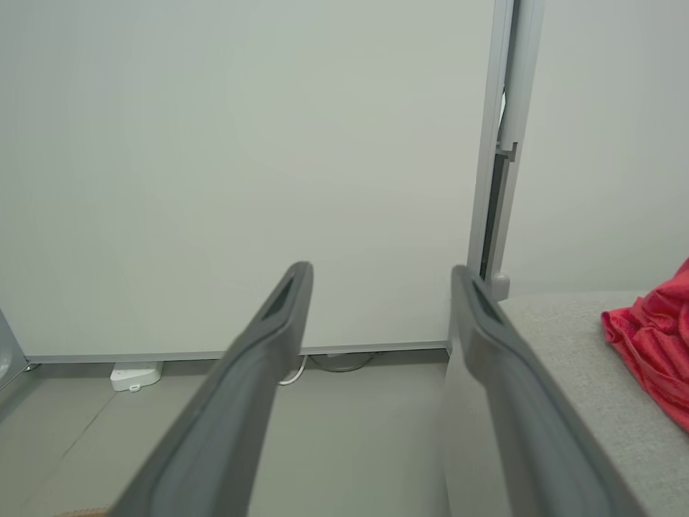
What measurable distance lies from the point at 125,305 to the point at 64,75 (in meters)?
0.417

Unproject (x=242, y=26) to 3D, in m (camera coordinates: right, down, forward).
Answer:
(-0.152, -0.344, 0.528)

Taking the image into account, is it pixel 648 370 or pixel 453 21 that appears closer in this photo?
pixel 648 370

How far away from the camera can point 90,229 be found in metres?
0.676

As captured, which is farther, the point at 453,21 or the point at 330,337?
the point at 330,337

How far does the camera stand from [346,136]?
58.9 cm

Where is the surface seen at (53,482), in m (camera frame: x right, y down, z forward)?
(-0.495, 0.382, 0.620)

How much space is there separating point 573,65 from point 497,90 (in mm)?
129

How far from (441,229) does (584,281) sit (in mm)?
348

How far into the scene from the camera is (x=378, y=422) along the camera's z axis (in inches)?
27.07

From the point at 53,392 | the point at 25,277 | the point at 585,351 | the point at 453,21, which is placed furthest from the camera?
the point at 53,392

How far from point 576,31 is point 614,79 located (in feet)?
0.349

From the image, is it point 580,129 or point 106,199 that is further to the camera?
point 106,199

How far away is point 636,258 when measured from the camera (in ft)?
2.184

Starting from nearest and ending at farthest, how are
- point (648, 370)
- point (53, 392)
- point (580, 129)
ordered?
point (648, 370), point (580, 129), point (53, 392)

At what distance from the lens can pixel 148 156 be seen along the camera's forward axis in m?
0.616

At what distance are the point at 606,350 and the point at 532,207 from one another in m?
0.392

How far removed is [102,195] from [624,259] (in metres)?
1.013

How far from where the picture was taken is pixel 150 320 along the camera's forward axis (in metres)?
0.759

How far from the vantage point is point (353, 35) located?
1.727ft

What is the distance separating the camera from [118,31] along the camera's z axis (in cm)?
53.7

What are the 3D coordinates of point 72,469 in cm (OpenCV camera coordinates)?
(-47.6, 37.0, 64.2)

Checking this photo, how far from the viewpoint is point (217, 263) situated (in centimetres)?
69.8
